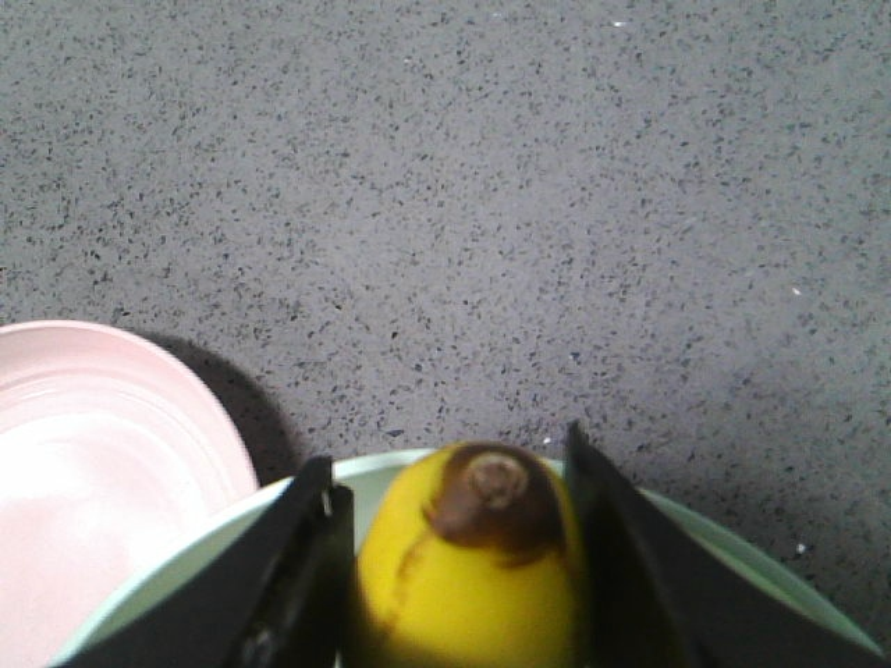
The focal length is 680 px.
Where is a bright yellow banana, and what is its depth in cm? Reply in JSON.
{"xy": [471, 562], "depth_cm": 8.1}
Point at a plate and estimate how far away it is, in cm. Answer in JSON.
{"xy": [121, 452], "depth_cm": 25.6}
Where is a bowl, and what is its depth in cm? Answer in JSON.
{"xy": [106, 619], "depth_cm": 14.4}
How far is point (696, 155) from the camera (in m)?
0.264
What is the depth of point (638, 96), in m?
0.278
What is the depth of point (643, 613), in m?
0.072
